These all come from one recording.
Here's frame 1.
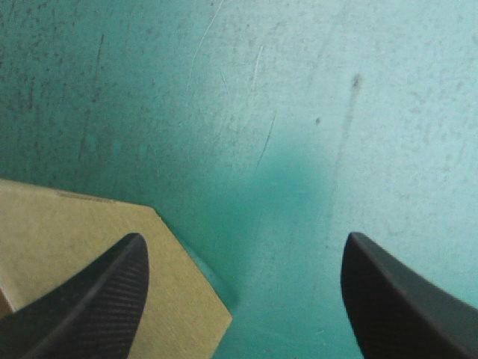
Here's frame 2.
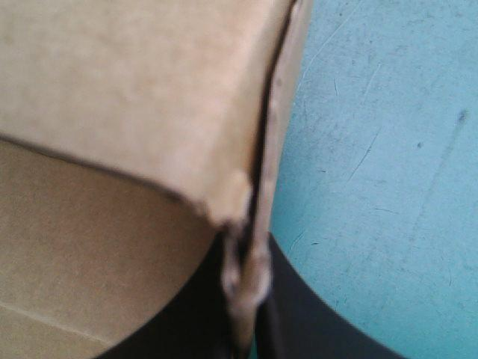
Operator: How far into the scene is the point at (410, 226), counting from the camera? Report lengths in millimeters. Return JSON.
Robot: {"estimate_mm": 278}
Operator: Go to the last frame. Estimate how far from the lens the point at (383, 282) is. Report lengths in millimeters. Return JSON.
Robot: {"estimate_mm": 279}
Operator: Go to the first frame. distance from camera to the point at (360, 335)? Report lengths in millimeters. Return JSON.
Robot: {"estimate_mm": 106}
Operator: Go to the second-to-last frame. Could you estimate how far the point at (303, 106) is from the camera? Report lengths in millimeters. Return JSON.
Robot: {"estimate_mm": 268}
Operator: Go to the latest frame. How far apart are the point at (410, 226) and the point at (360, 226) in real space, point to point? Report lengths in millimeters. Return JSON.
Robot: {"estimate_mm": 37}
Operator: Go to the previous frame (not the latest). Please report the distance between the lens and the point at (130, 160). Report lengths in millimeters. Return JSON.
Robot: {"estimate_mm": 289}
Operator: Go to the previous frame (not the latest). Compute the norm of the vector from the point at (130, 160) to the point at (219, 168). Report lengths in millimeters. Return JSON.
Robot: {"estimate_mm": 72}
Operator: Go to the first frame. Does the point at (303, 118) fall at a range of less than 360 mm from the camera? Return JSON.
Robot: {"estimate": true}
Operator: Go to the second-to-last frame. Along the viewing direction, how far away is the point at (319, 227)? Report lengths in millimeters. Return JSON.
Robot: {"estimate_mm": 270}
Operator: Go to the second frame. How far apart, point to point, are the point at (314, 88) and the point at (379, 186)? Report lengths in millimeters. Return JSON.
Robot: {"estimate_mm": 89}
